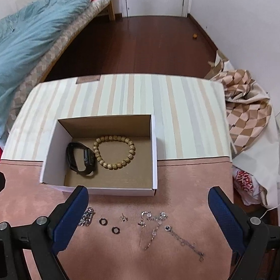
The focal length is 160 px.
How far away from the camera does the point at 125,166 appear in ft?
0.93

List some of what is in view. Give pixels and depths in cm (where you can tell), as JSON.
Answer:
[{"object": "box", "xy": [101, 190], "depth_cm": 21.1}, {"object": "chains", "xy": [167, 227]}]

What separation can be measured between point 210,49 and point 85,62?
119.0 cm

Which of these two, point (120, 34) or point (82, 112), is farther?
point (120, 34)

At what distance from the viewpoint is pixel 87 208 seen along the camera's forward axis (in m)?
0.25

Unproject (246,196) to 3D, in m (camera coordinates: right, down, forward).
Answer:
(0.479, 0.254, 0.554)

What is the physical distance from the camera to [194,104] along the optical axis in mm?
344

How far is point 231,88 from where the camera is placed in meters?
0.62

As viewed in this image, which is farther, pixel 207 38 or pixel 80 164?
pixel 207 38

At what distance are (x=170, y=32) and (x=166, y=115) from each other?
160.4 cm

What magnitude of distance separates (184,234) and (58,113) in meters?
0.39

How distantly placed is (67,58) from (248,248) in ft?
5.46

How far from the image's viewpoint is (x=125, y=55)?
1200mm

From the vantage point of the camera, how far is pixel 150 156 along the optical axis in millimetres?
290

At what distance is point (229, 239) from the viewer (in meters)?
0.06

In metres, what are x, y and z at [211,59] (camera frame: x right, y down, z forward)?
(0.616, -0.713, 1.150)

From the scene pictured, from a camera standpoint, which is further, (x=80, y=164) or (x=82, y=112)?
(x=82, y=112)

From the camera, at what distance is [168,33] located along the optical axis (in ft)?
4.61
